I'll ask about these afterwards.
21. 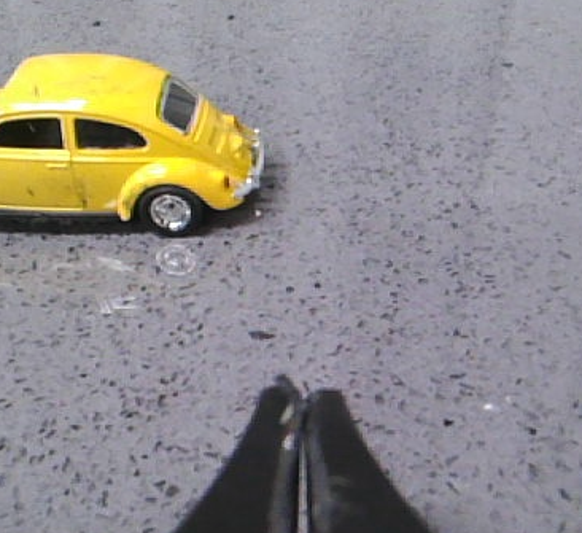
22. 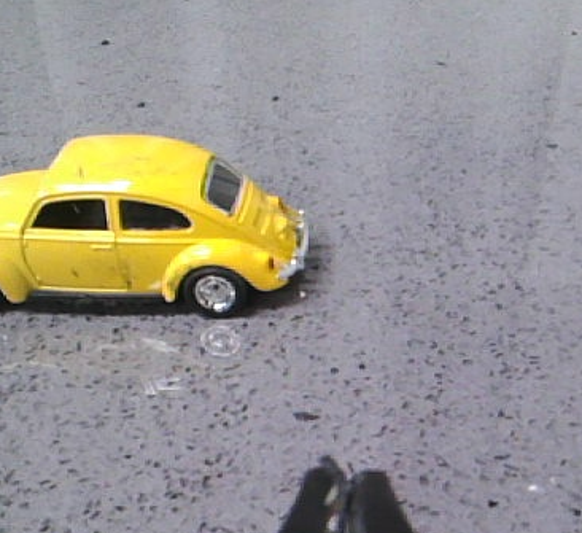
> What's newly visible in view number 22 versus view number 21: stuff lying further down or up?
Up.
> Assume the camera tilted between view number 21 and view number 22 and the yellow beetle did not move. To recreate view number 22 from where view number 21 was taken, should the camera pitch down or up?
Up.
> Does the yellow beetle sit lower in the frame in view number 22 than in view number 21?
Yes.
